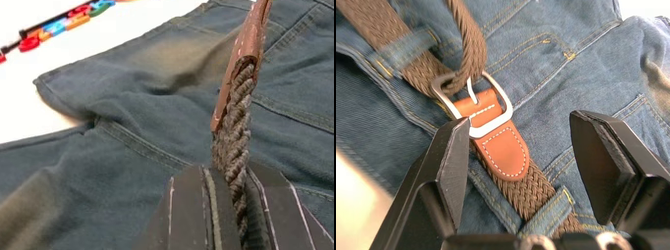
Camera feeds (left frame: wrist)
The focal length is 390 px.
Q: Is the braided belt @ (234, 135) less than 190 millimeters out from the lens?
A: Yes
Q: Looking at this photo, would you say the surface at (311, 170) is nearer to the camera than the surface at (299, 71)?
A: Yes
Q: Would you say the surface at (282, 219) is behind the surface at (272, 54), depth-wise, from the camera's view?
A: No
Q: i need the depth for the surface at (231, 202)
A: It's roughly 72 millimeters from the lens.
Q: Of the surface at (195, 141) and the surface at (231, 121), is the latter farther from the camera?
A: No
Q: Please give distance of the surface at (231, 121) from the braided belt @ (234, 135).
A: They're about 4 millimeters apart.
